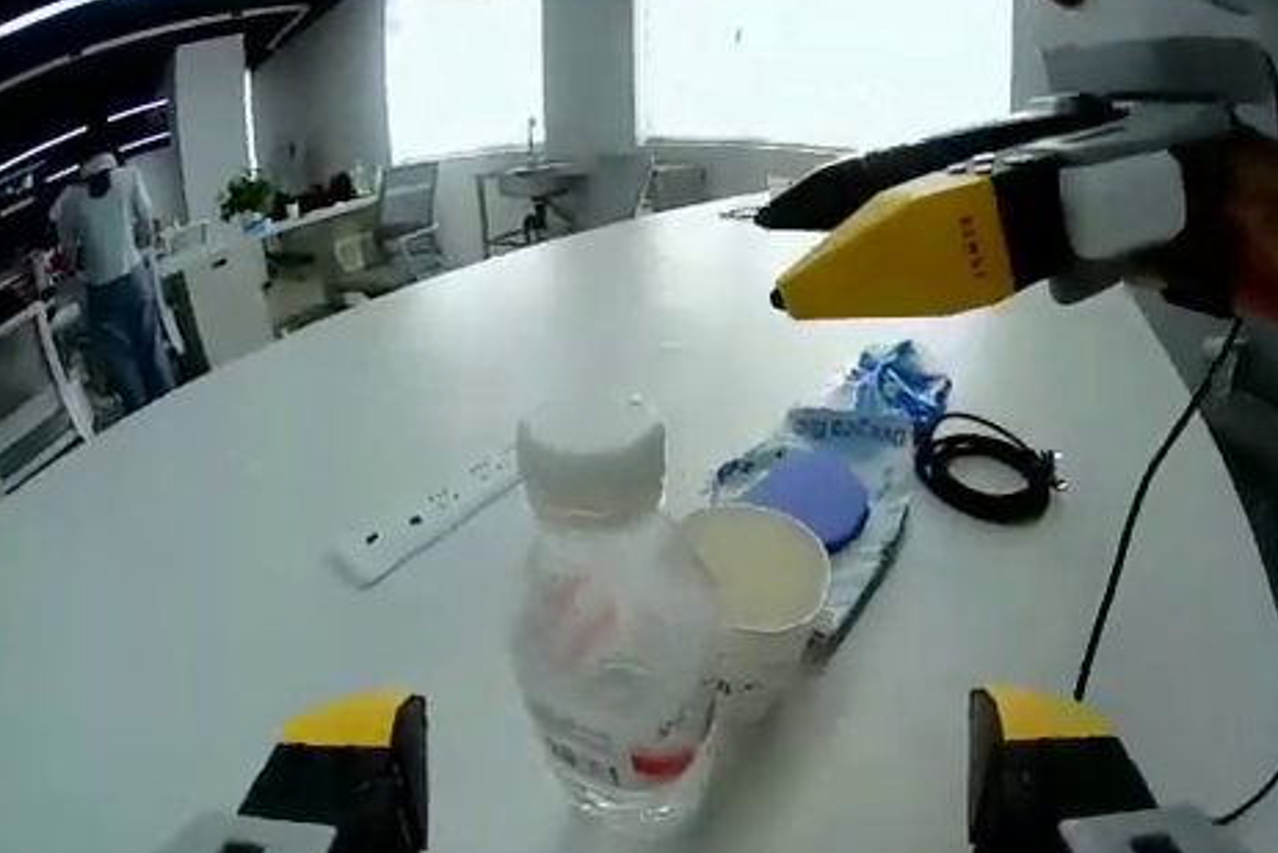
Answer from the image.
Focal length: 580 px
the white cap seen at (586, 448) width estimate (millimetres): 30
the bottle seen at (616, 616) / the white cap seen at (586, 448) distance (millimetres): 43
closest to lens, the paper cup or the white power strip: paper cup
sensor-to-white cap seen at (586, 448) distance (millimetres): 115
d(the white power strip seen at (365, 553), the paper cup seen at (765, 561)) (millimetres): 262
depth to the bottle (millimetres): 131
